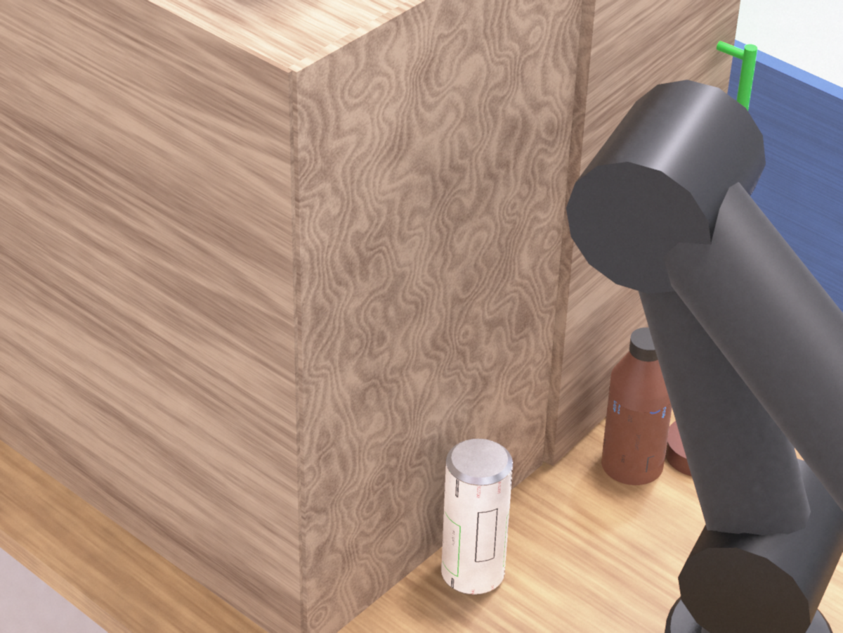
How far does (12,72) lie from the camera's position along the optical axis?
1.450 m

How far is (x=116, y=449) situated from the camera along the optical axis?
1.622 m

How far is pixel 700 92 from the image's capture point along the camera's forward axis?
1.342 meters

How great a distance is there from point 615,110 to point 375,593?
438mm

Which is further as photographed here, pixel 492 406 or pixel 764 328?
pixel 492 406

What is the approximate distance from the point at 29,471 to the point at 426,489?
372 mm

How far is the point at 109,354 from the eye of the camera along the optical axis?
1.553 meters

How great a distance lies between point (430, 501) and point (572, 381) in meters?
0.177

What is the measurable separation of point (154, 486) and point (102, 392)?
88 millimetres

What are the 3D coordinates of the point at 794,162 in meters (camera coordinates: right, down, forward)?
(0.403, -0.167, 2.124)

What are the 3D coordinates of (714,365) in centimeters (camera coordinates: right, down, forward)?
(20.4, 3.4, 136.9)

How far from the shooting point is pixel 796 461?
1.446 m

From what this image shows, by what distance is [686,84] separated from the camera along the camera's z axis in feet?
4.428

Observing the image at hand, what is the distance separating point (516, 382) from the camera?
5.397 ft

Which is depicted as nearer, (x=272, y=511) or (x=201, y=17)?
(x=201, y=17)

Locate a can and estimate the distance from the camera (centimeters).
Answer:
[476,515], 156.8 centimeters

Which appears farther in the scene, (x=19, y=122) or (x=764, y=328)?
(x=19, y=122)

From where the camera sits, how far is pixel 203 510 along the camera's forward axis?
5.155ft
